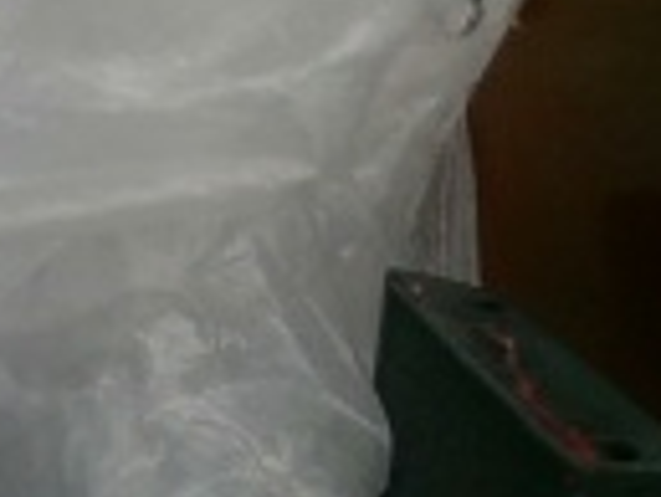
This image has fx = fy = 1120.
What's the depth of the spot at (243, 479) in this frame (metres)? ~0.093 m
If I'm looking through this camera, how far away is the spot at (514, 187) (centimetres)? ~10.8 cm
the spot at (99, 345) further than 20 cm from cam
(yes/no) no
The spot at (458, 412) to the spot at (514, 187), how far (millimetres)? ~29 mm
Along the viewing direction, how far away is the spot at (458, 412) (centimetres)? ~8.6 cm
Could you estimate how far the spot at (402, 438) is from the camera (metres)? ~0.094 m
